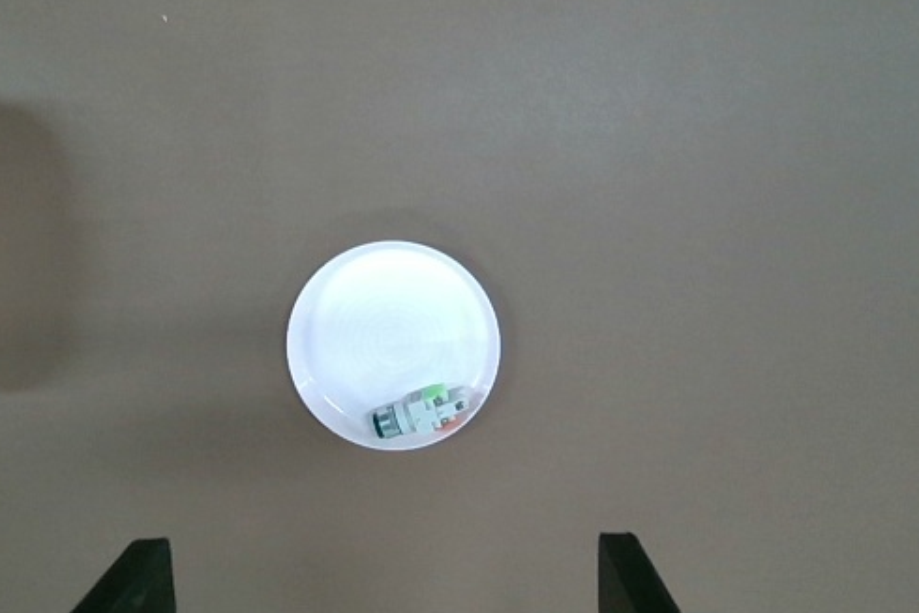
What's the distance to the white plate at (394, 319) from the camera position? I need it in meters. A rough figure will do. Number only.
0.64

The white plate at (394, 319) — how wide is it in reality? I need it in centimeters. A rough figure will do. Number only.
18

